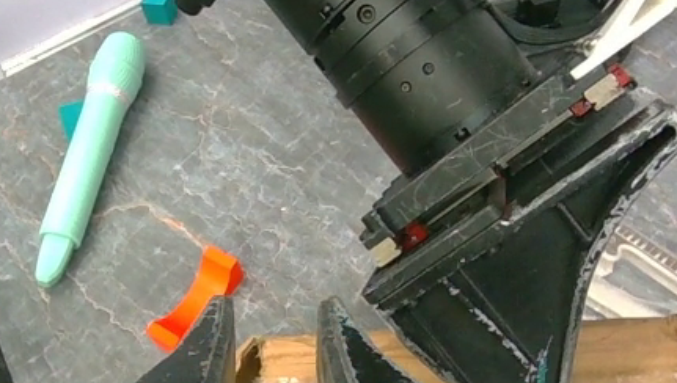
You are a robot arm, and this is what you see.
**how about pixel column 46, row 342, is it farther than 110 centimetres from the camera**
No.

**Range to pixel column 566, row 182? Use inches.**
7.5 inches.

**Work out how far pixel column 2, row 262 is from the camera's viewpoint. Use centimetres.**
50.7 centimetres.

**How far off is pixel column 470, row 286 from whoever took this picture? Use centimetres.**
21.2 centimetres.

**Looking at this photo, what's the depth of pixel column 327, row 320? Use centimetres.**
12.4 centimetres.

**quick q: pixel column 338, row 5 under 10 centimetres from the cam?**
No.

